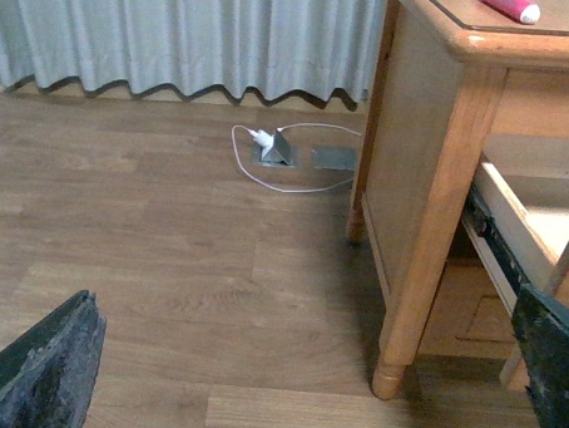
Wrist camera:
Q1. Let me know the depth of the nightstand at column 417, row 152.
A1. Close to 55.9 cm.

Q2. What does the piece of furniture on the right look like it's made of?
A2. It seems to be made of warm brown wood.

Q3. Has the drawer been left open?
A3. Yes, it's pulled out.

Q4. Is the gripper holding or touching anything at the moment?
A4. No, nothing that can be seen.

